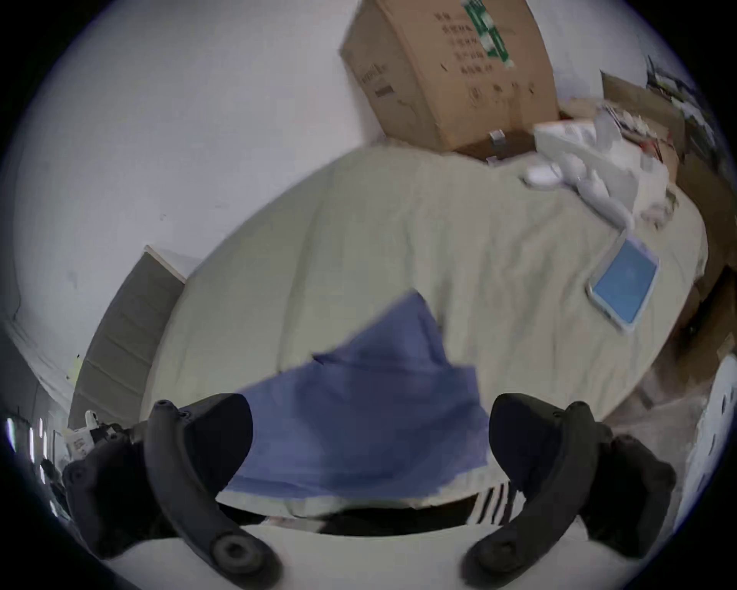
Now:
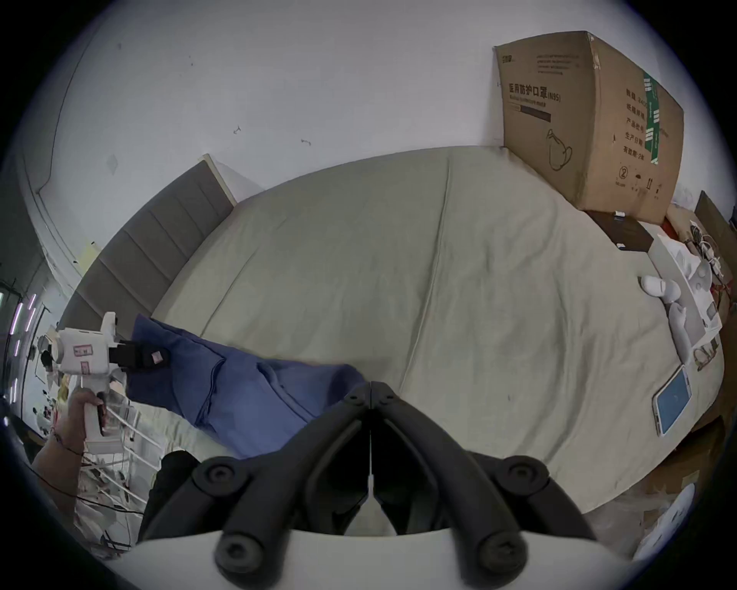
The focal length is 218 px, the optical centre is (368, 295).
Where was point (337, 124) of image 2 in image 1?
[238, 181]
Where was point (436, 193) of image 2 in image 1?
[312, 209]
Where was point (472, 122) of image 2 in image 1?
[347, 127]
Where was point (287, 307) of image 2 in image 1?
[216, 345]
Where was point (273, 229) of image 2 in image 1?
[208, 291]
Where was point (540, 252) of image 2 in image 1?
[391, 214]
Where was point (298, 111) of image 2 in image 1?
[203, 183]
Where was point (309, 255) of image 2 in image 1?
[228, 301]
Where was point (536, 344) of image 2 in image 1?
[379, 298]
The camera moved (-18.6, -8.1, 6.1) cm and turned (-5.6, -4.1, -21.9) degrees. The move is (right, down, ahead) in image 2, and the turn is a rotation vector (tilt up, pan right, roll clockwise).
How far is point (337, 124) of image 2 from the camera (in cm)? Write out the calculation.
In image 1: (238, 181)
Lens distortion: too large to triangulate
Depth by eye ≈ 79.0 cm
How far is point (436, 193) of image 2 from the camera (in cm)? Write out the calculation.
In image 1: (312, 209)
Lens distortion: too large to triangulate
Depth by eye ≈ 52.2 cm
